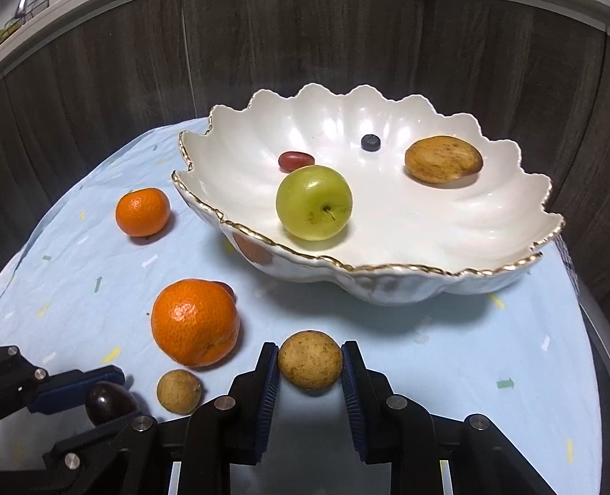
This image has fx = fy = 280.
The estimated distance from the point at 471,217 to the green apple at 314,203 is 14.1cm.
The distance separating the tan longan at 310,366 and the red grape at 296,161 is roughly 18.9cm.
From the lens, the blueberry at 371,142 is about 28.1cm away.
In this image, the depth of the tan longan at 310,366 is roughly 10.2cm.
The depth of the brown fruit at 443,160 is 22.1cm.
The distance separating the white scalloped bowl at 531,219 and the point at 213,151 is roughly 24.3cm.
The scene depth at the white scalloped bowl at 531,219 is 14.8cm.
In camera coordinates, the red grape at 296,161 has a depth of 24.4cm.
